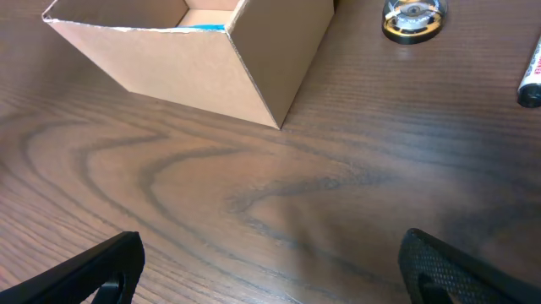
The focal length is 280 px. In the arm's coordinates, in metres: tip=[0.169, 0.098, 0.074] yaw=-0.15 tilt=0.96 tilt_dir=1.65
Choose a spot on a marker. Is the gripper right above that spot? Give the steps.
Marker: pixel (530, 85)
Spot straight below the gripper: (312, 272)
Error right in the image ≈ 0.143 m
Error up in the image ≈ 0.099 m
Image right, in the arm's axes = (cos(yaw), sin(yaw)) = (cos(-0.15), sin(-0.15)) = (0.989, -0.149)
Image up, in the arm's axes = (-sin(yaw), cos(yaw)) = (0.149, 0.989)
Move = error right × image right + error up × image up = 0.143 × (0.989, -0.149) + 0.099 × (0.149, 0.989) = (0.156, 0.077) m
Goal = tip + move = (0.169, 0.098) + (0.156, 0.077) = (0.325, 0.175) m
Length of the move = √(0.156² + 0.077²) = 0.174 m
Lined up (within 0.02 m)? 0.174 ≥ 0.02, so no
